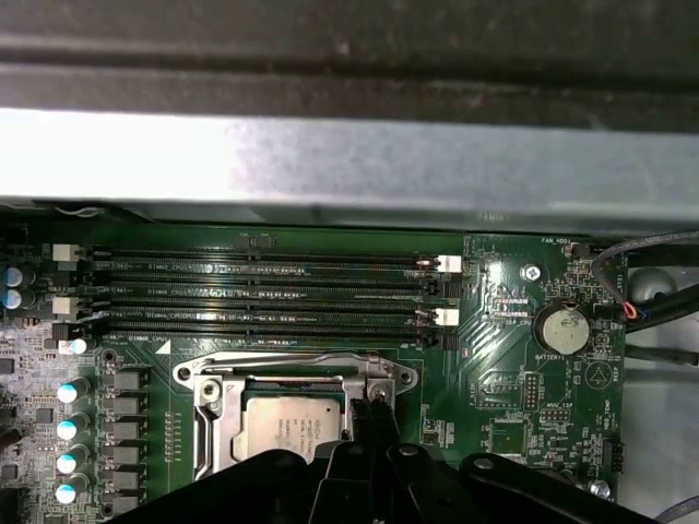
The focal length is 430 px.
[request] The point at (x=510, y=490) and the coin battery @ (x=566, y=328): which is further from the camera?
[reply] The coin battery @ (x=566, y=328).
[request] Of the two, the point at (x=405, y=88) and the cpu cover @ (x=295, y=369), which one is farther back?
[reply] The cpu cover @ (x=295, y=369).
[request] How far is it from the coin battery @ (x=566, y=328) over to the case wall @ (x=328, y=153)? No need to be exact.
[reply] 18 cm.
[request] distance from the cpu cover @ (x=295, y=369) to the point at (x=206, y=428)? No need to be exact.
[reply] 4 cm.
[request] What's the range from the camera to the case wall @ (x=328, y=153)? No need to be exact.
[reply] 3 cm.
